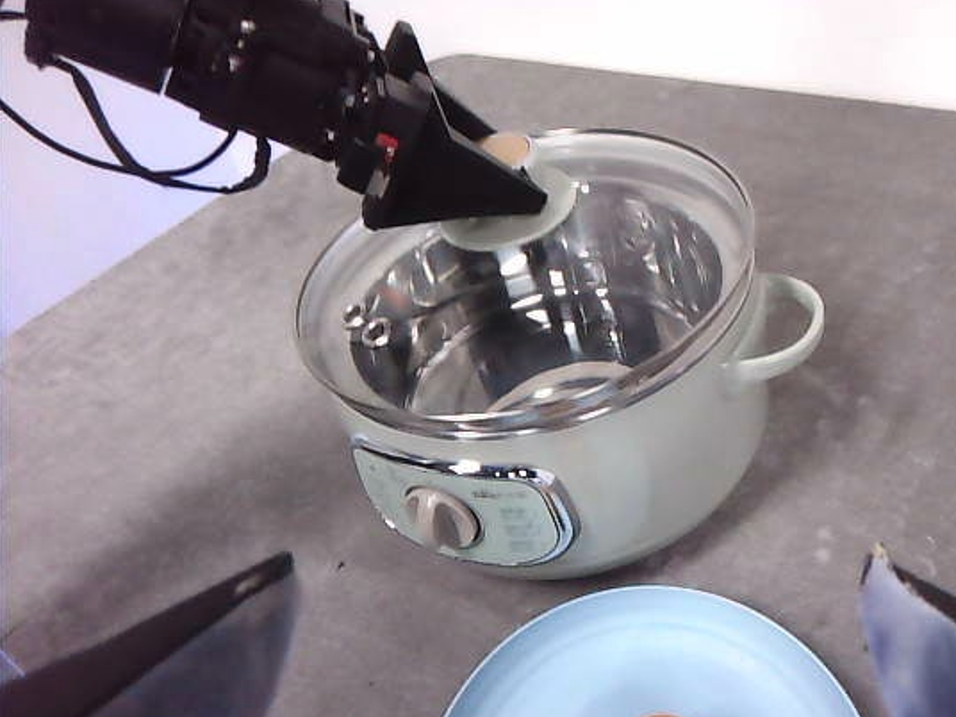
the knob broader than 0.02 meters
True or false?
True
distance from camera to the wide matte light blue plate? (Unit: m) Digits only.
0.409
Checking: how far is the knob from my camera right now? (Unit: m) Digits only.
0.383
